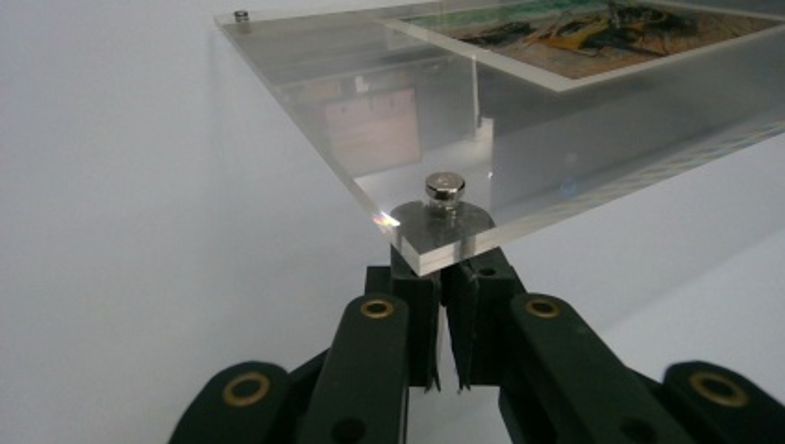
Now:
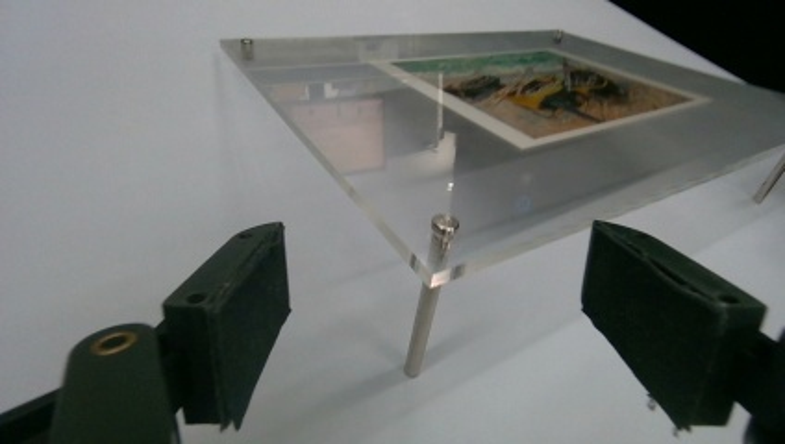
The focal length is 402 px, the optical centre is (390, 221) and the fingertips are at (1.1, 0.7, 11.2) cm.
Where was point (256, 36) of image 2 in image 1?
[253, 9]
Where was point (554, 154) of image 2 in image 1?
[605, 99]
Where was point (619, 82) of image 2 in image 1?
[682, 14]
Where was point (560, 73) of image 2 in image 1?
[605, 12]
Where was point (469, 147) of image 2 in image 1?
[489, 94]
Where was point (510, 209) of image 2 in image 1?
[552, 177]
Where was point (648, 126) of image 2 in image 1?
[729, 56]
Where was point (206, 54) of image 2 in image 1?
[200, 35]
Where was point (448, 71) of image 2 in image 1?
[468, 21]
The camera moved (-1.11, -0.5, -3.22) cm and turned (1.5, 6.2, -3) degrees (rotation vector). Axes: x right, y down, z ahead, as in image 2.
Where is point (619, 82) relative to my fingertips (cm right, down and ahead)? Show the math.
Same point in image 1: (682, 14)
Lens distortion: small
With the camera's turn undone = (682, 14) rotated by (-1.5, -6.2, 3) degrees = (626, 54)
Disparity in y = 54 − 82 = -28 px
Pixels from centre = 54 − 221 = -167 px
Depth = (focal length × move down − pixels from centre × move ahead) ÷ disparity = (402 × (-0.5) − (-167) × (-3.22)) ÷ (-28) = (-201 − 537.74) ÷ (-28) = -738.74 ÷ (-28) = 26.4 cm
Right of the camera ≈ 15.2 cm
Down from the camera ≈ -9.2 cm
From the fingertips = (right, down, depth) − fingertips = (15.2, -9.2, 26.4) − (1.1, 0.7, 11.2) = (14.1, -9.9, 15.2) cm
Between the fingers? no
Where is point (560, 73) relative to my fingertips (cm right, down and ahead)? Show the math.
Same point in image 1: (605, 12)
Lens distortion: small
With the camera's turn undone = (605, 12) rotated by (-1.5, -6.2, 3) degrees = (559, 45)
Disparity in y = 45 − 73 = -28 px
Pixels from centre = 45 − 221 = -176 px
Depth = (focal length × move down − pixels from centre × move ahead) ÷ disparity = (402 × (-0.5) − (-176) × (-3.22)) ÷ (-28) = (-201 − 566.72) ÷ (-28) = -767.72 ÷ (-28) = 27.4 cm
Right of the camera = (x − centre x) × depth ÷ focal length = (560 − 390) × 27.4 ÷ 402 = 11.6 cm
Down from the camera = (y − centre y) × depth ÷ focal length = (73 − 221) × 27.4 ÷ 402 = -10.1 cm
From the fingertips = (right, down, depth) − fingertips = (11.6, -10.1, 27.4) − (1.1, 0.7, 11.2) = (10.5, -10.8, 16.2) cm
Between the fingers? no
